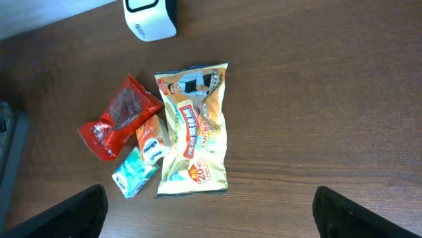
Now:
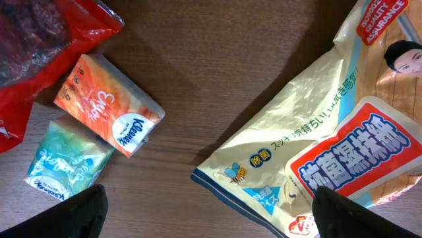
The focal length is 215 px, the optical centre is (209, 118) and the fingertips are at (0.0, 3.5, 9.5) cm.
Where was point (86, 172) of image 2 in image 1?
[140, 176]
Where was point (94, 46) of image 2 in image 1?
[151, 113]
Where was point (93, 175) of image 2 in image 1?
[142, 177]
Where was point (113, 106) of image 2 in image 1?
[151, 133]
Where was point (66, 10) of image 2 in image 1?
[143, 101]
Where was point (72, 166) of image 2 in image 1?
[135, 171]
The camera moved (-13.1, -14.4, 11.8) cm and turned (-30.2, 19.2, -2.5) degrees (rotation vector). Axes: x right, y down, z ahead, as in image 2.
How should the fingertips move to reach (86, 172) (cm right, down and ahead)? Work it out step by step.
Match in image 1: (140, 176)
Lens distortion: small
Without the rotation = (140, 176) rotated by (30.2, -19.2, 2.5) degrees = (45, 53)
Disparity in y = 53 - 172 = -119 px
Pixels from centre = 53 - 118 = -65 px
Depth = (focal length × move down - pixels from centre × move ahead) / disparity = (215 × (-14.4) - (-65) × 11.8) / (-119) = (-3096 - (-767)) / (-119) = -2329 / (-119) = 19.6 cm
Right of the camera = (x - centre x) × depth / focal length = (86 - 209) × 19.6 / 215 = -11.2 cm
Down from the camera = (y - centre y) × depth / focal length = (172 - 118) × 19.6 / 215 = 4.9 cm
Offset = (right, down, depth) - fingertips = (-11.2, 4.9, 19.6) - (0.0, 3.5, 9.5) = (-11.2, 1.4, 10.1) cm
Between the fingers? no
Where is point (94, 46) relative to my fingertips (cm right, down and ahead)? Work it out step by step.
Match in image 1: (151, 113)
Lens distortion: small
Without the rotation = (151, 113) rotated by (30.2, -19.2, 2.5) degrees = (42, -35)
Disparity in y = -35 - 46 = -81 px
Pixels from centre = -35 - 118 = -153 px
Depth = (focal length × move down - pixels from centre × move ahead) / disparity = (215 × (-14.4) - (-153) × 11.8) / (-81) = (-3096 - (-1805.4)) / (-81) = -1290.6 / (-81) = 15.9 cm
Right of the camera = (x - centre x) × depth / focal length = (94 - 209) × 15.9 / 215 = -8.5 cm
Down from the camera = (y - centre y) × depth / focal length = (46 - 118) × 15.9 / 215 = -5.3 cm
Offset = (right, down, depth) - fingertips = (-8.5, -5.3, 15.9) - (0.0, 3.5, 9.5) = (-8.5, -8.8, 6.4) cm
Between the fingers? no
